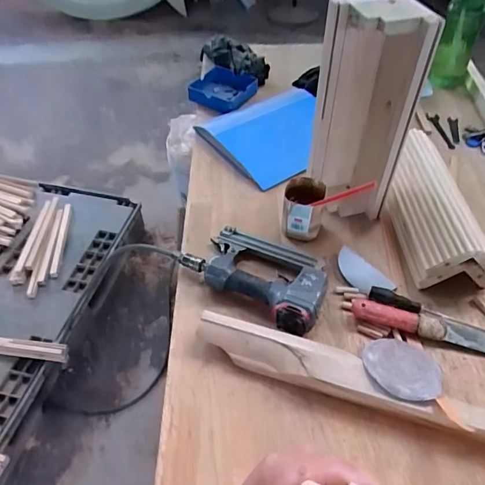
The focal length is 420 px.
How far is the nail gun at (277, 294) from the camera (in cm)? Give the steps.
Opposite edges: (182, 254), (307, 332)
Actual span ~ 25.3 cm
Span in pixels = sqrt((307 - 182)**2 + (332 - 254)**2) = 147 px
Depth = focal length * actual span / span in pixels = 420 * 25.3 / 147 = 72.3 cm
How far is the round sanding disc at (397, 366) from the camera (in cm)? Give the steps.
Opposite edges: (362, 351), (442, 389)
Actual span ~ 12.9 cm
Span in pixels = sqrt((442 - 362)**2 + (389 - 351)**2) = 89 px
Depth = focal length * actual span / span in pixels = 420 * 12.9 / 89 = 60.9 cm
